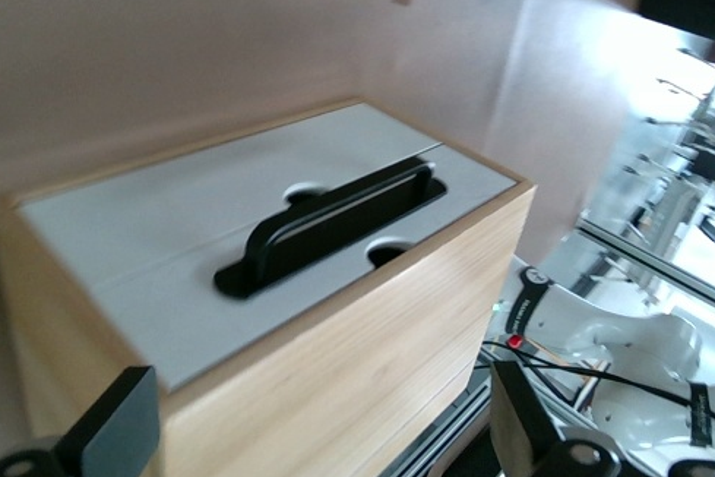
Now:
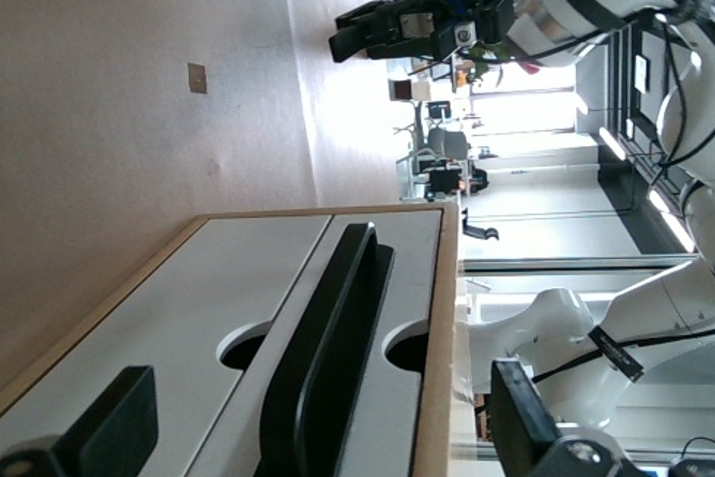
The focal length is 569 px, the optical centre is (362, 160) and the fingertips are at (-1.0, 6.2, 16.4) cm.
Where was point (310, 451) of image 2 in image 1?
[269, 261]
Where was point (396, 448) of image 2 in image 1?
[313, 294]
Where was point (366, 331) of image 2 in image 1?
[369, 228]
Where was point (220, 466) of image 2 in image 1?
[238, 243]
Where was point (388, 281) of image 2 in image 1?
[420, 208]
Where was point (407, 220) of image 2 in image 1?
[484, 175]
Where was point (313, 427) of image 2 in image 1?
[281, 253]
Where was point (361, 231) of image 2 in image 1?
[415, 164]
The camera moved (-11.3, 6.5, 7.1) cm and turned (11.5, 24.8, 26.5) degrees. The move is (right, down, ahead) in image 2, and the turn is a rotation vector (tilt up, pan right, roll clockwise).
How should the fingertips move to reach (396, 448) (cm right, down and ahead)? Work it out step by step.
In image 1: (313, 294)
Lens distortion: small
Corrected for the turn = (313, 294) rotated by (-11.5, -24.8, -26.5) degrees = (146, 518)
Parallax in x = 146 - 396 = -250 px
Pixels from centre = 146 - 362 = -216 px
Depth = (focal length * move right - pixels from centre * move ahead) / parallax = (569 * (-11.3) - (-216) * 7.1) / (-250) = (-6429.7 - (-1533.6)) / (-250) = -4896.1 / (-250) = 19.6 cm
Right of the camera = (x - centre x) * depth / focal length = (396 - 362) * 19.6 / 569 = 1.2 cm
Down from the camera = (y - centre y) * depth / focal length = (448 - 160) * 19.6 / 569 = 9.9 cm
Offset = (right, down, depth) - fingertips = (1.2, 9.9, 19.6) - (-1.0, 6.2, 16.4) = (2.2, 3.7, 3.2) cm
Between the fingers? no
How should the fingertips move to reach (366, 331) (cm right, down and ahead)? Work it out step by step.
In image 1: (369, 228)
Lens distortion: small
Corrected for the turn = (369, 228) rotated by (-11.5, -24.8, -26.5) degrees = (175, 406)
Parallax in x = 175 - 366 = -191 px
Pixels from centre = 175 - 362 = -187 px
Depth = (focal length * move right - pixels from centre * move ahead) / parallax = (569 * (-11.3) - (-187) * 7.1) / (-191) = (-6429.7 - (-1327.7)) / (-191) = -5102 / (-191) = 26.7 cm
Right of the camera = (x - centre x) * depth / focal length = (366 - 362) * 26.7 / 569 = 0.2 cm
Down from the camera = (y - centre y) * depth / focal length = (331 - 160) * 26.7 / 569 = 8.0 cm
Offset = (right, down, depth) - fingertips = (0.2, 8.0, 26.7) - (-1.0, 6.2, 16.4) = (1.2, 1.8, 10.3) cm
Between the fingers? no
